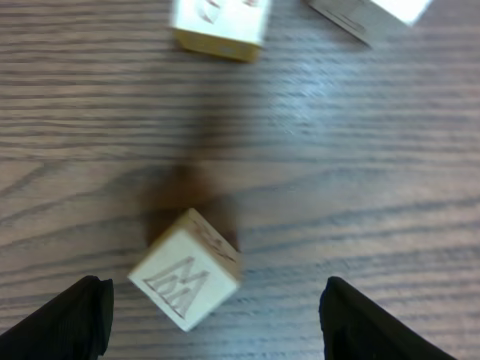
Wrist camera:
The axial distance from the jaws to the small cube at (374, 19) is 2.0 inches.
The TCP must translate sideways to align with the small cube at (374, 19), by 2.3 inches right.
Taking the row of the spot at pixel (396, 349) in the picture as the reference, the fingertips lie above it.
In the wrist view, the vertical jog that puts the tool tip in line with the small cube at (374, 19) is 2.9 inches up.
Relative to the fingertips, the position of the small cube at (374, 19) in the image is higher.
